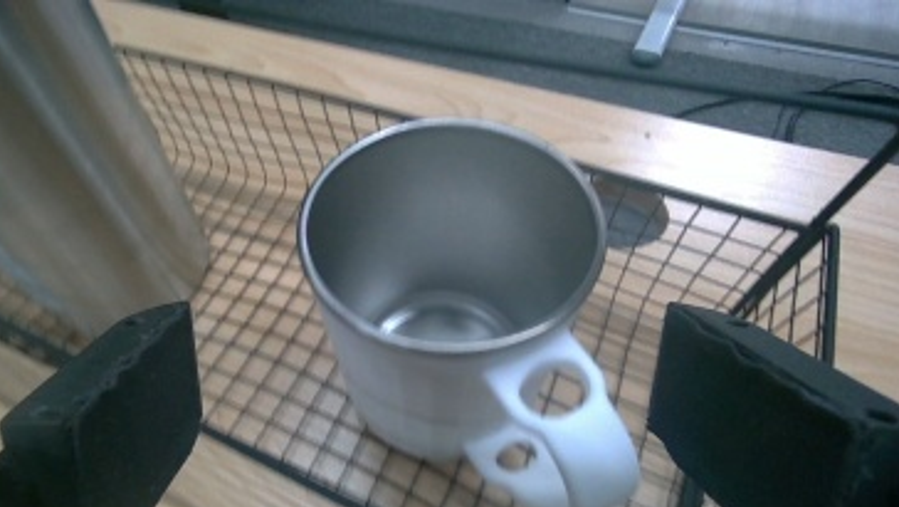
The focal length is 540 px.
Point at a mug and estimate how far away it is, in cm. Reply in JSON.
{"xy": [448, 285], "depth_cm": 24.3}
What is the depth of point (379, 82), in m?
0.361
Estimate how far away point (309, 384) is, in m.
0.240
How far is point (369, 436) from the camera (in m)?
0.224
